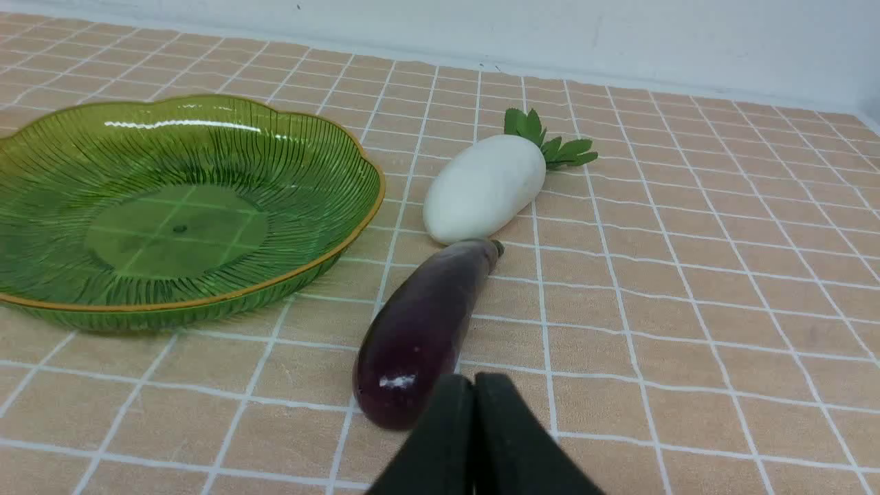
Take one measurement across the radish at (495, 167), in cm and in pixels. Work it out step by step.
Actual size ≈ 5.7 cm
Edges: (477, 142), (524, 206)
Size in pixels = √((524 − 477)² + (206 − 142)²) = 79 px
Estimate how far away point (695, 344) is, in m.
0.362
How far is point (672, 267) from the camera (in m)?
0.426
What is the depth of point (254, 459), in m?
0.269
